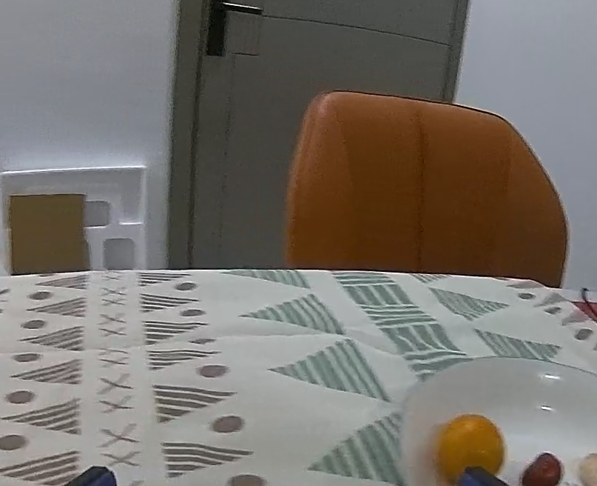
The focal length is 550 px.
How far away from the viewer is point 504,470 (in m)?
0.28

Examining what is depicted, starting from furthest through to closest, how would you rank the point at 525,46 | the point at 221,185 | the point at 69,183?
the point at 221,185
the point at 69,183
the point at 525,46

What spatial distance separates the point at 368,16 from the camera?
161.3 cm

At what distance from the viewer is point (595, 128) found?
1.13 meters

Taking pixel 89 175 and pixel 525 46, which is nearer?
pixel 525 46

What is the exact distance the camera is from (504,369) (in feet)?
1.08

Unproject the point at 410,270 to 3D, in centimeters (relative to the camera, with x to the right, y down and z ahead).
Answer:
(16.9, 3.9, 82.1)

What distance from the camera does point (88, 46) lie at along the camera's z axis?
146.7 cm

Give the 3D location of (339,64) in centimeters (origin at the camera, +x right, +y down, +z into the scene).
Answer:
(12.5, -55.7, 165.2)

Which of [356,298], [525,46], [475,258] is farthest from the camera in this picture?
[525,46]

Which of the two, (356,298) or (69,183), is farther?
(69,183)

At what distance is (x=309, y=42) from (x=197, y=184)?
21.81 inches

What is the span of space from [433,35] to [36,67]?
1.22m

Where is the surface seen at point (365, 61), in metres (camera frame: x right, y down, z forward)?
(0.209, -0.577, 1.663)

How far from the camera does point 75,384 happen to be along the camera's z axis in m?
0.32

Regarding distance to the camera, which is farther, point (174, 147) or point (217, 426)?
point (174, 147)

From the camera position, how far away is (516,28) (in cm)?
140.3

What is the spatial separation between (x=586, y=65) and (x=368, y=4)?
0.72m

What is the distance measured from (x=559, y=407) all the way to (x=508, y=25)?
4.666ft

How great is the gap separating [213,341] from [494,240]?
591 mm

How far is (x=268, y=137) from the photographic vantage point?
66.27 inches

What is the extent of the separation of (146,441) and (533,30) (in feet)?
4.77

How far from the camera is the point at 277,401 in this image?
12.73 inches
